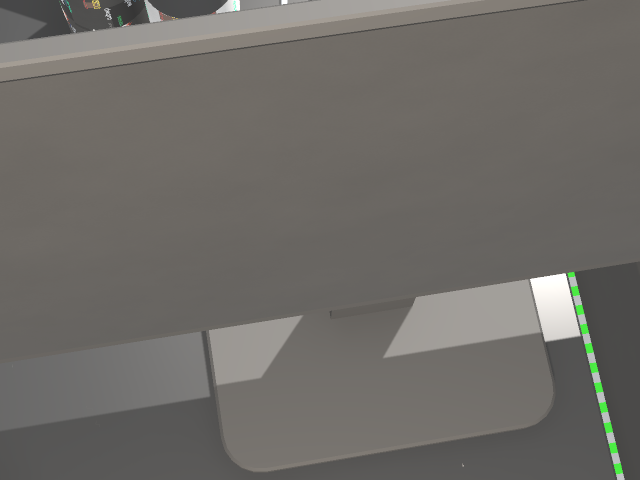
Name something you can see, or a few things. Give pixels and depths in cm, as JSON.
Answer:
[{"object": "monitor", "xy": [323, 206], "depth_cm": 47.0}]

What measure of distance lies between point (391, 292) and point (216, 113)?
0.29 m

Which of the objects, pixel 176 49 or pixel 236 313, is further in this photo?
pixel 236 313

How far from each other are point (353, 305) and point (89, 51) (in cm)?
35.9

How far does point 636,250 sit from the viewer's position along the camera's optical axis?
63.6cm

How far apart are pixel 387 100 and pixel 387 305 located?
33.9 centimetres

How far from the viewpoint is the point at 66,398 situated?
0.70 meters

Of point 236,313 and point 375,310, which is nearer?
point 236,313

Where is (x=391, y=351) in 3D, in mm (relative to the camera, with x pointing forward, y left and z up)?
(707, -47, -73)

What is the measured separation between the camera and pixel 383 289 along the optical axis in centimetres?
62.2

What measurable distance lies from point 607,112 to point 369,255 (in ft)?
0.55

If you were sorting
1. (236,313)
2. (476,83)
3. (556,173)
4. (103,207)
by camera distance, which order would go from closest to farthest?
1. (476,83)
2. (103,207)
3. (556,173)
4. (236,313)

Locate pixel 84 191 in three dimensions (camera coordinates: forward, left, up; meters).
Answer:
(0.408, 0.089, 0.018)

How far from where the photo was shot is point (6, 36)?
0.78 m

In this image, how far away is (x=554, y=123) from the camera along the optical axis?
16.68 inches

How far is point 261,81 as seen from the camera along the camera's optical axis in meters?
0.35

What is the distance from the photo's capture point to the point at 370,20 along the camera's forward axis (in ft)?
1.06

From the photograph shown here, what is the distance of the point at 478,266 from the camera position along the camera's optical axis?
609 millimetres
